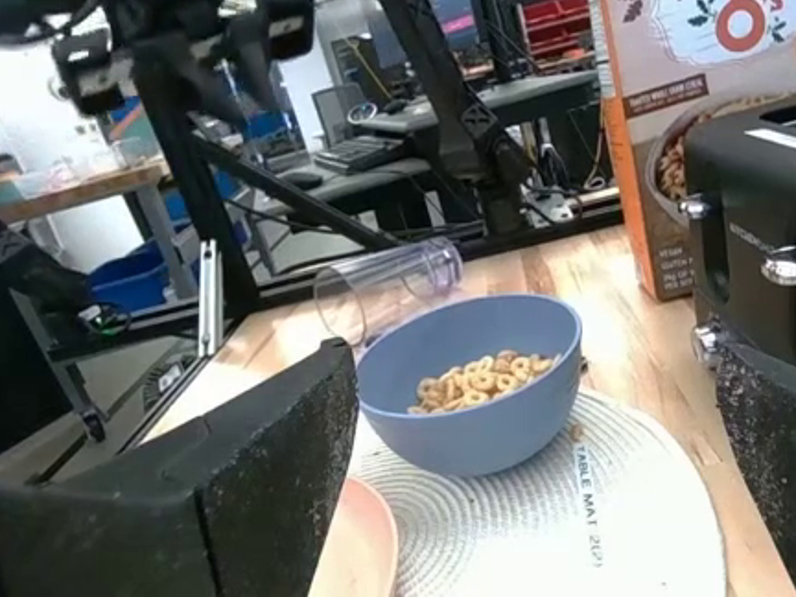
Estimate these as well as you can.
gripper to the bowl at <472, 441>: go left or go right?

left

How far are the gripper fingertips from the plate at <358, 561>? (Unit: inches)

roughly 10.3 inches

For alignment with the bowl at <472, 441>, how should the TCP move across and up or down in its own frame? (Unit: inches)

left 0.6 inches; down 5.6 inches

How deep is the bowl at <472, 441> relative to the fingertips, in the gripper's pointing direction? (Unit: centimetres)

roughly 17.0 centimetres

